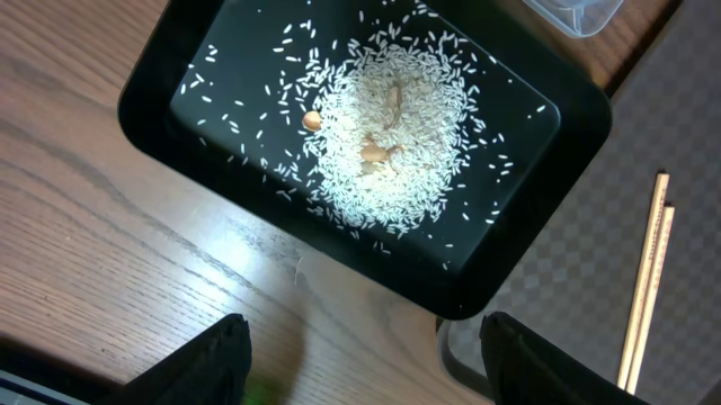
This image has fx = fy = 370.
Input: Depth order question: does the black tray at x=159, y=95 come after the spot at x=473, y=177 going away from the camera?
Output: No
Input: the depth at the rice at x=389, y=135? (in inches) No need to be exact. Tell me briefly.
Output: Roughly 10 inches.
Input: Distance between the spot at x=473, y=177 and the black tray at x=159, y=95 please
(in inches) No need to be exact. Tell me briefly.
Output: It comes to 9 inches.
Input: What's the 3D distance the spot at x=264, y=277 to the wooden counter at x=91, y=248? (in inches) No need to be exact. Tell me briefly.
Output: I get 5 inches.
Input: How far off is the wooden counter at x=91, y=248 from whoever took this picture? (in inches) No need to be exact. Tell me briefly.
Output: About 11 inches.
